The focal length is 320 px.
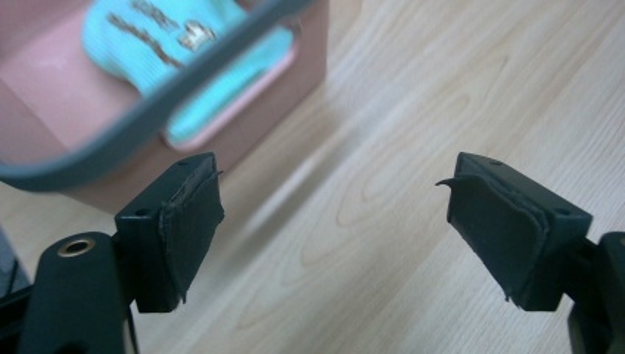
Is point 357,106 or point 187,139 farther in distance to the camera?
point 357,106

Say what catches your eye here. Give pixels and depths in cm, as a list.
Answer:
- bin [251,126]: 20.0 cm
- cloth [183,44]: 22.3 cm

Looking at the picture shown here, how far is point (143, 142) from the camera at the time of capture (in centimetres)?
13.0

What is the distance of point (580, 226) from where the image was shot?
0.07m

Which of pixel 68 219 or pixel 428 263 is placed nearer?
pixel 428 263

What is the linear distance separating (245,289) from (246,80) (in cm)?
11.9

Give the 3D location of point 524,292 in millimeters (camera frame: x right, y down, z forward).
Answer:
(50, 27, 74)

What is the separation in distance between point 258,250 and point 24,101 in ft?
0.77

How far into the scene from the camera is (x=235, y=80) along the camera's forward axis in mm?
180

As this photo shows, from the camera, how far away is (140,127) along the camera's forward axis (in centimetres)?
12.5

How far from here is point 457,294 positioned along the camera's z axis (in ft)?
0.57

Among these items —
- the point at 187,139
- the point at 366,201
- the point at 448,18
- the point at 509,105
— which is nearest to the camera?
the point at 187,139

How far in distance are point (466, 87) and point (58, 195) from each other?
0.30 m

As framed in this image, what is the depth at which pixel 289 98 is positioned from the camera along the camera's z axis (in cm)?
21.7

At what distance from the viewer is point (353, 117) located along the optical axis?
0.23 m

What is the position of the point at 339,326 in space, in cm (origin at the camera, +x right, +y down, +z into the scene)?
(1.5, 8.0, 17.2)

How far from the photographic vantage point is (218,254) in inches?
7.60

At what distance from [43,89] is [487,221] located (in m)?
0.33
